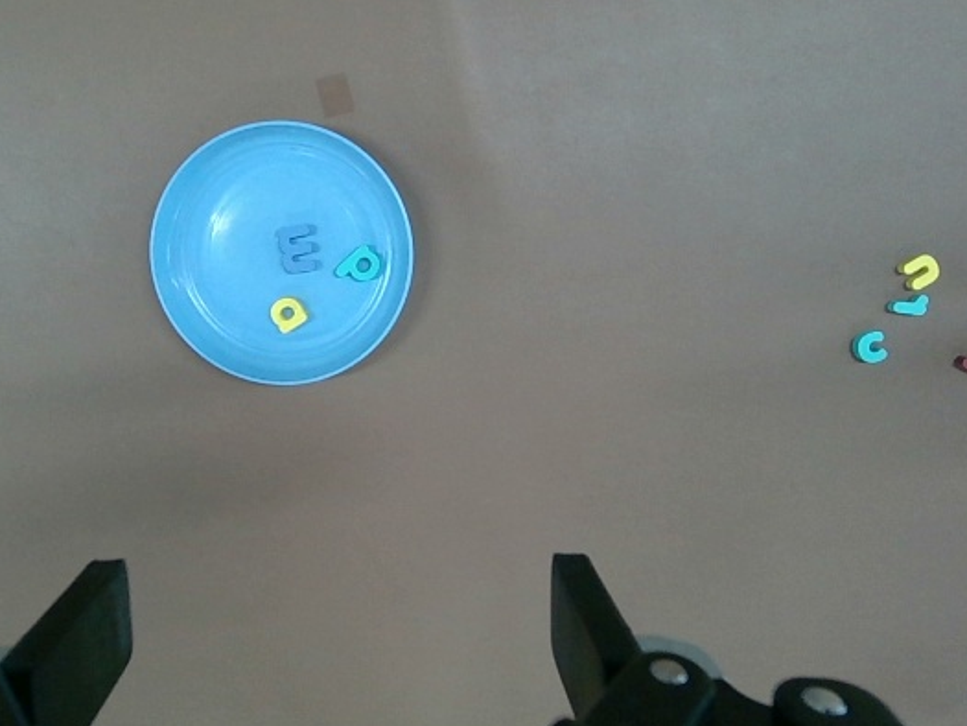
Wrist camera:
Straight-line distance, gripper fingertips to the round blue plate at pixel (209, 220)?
approx. 42.6 centimetres
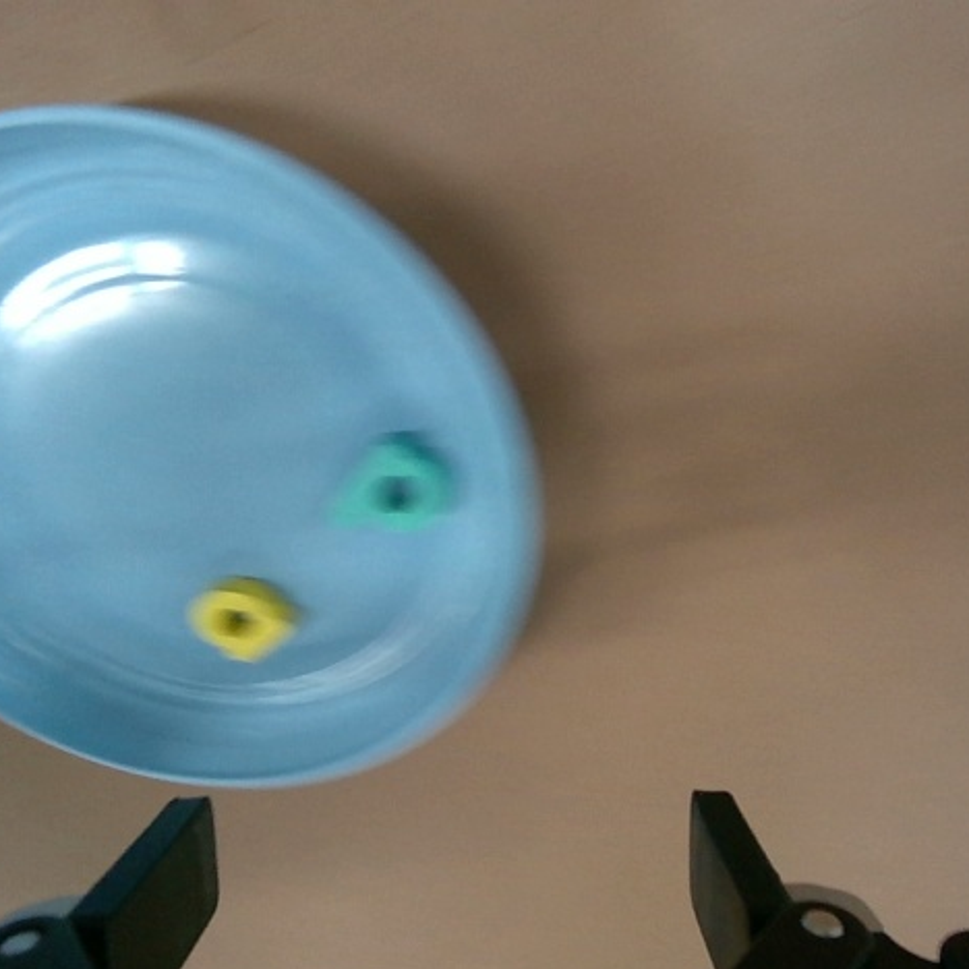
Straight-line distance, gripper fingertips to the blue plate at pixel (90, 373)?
approx. 15.4 centimetres
